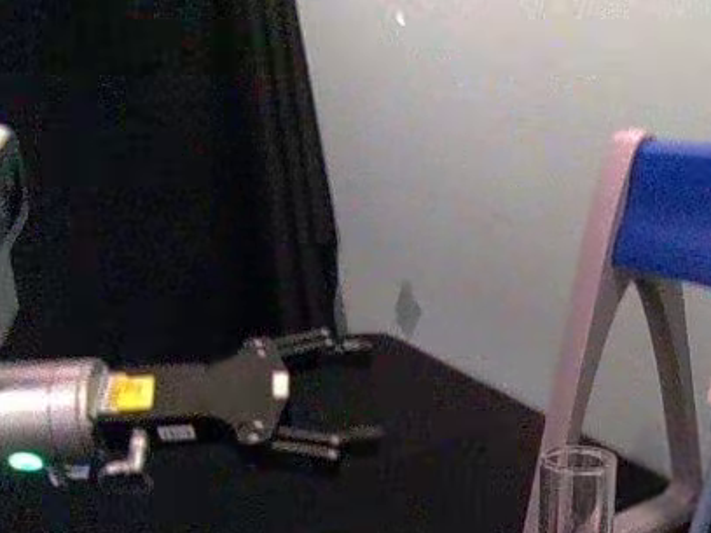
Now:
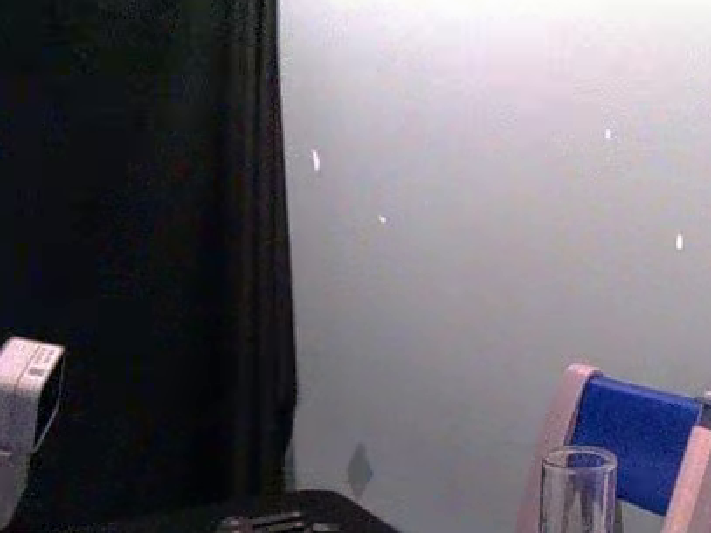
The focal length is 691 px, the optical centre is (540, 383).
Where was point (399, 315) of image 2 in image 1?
[428, 126]
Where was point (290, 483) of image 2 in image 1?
[343, 329]
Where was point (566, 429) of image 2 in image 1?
[615, 212]
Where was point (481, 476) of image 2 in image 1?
[529, 294]
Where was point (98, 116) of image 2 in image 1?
out of view
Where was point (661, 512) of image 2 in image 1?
out of view
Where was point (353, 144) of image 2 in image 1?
out of view
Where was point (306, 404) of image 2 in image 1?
[346, 241]
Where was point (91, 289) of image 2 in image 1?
[106, 129]
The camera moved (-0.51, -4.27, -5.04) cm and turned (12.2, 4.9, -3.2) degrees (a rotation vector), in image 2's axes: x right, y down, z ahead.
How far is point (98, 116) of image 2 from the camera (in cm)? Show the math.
Same point in image 1: out of view, so can't triangulate
Depth by eye ~ 86.5 cm
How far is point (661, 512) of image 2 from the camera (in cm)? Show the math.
Same point in image 1: out of view, so can't triangulate
Depth by eye ~ 38.8 cm
